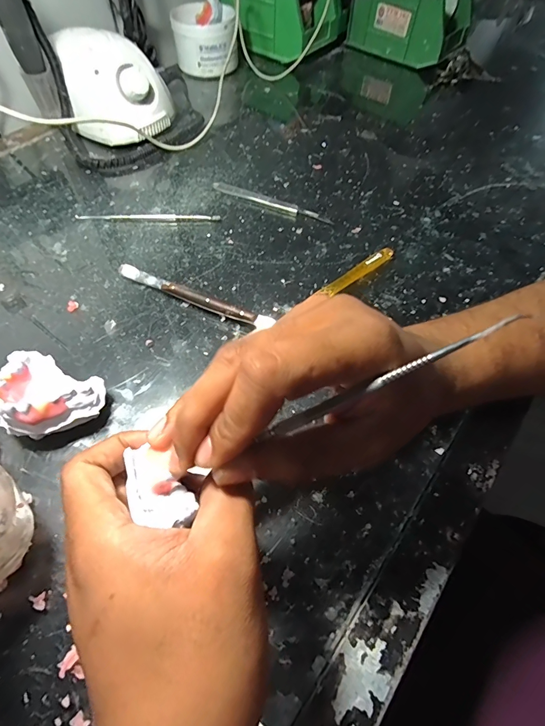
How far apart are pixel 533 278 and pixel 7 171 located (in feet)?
1.845

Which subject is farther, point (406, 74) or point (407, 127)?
point (406, 74)

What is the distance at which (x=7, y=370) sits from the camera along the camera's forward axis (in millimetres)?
237

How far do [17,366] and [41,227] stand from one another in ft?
0.620

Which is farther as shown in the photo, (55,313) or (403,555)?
(55,313)

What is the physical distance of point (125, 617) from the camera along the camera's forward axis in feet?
0.384

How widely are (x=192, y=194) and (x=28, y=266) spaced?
0.177m

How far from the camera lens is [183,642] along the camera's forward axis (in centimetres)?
11.4

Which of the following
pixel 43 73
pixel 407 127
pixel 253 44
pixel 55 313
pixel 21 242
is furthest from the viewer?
pixel 253 44

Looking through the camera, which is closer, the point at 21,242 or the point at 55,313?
the point at 55,313

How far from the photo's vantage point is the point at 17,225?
0.359 metres

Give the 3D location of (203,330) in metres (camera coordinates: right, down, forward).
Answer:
(-0.056, -0.027, 0.296)

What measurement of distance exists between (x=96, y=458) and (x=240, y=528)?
8.1cm

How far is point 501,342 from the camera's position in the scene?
200 mm

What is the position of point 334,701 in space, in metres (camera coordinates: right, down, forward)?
(0.031, 0.168, 0.180)

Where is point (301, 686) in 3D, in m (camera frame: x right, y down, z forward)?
(0.015, 0.163, 0.182)

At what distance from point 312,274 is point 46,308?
23.2 centimetres

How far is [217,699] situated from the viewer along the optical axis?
0.367 ft

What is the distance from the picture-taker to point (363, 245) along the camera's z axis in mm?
354

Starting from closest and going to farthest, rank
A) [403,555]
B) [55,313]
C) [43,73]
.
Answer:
[403,555], [55,313], [43,73]

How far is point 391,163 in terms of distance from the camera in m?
0.432

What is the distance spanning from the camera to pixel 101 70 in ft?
1.276

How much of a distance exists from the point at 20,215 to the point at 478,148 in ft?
1.743
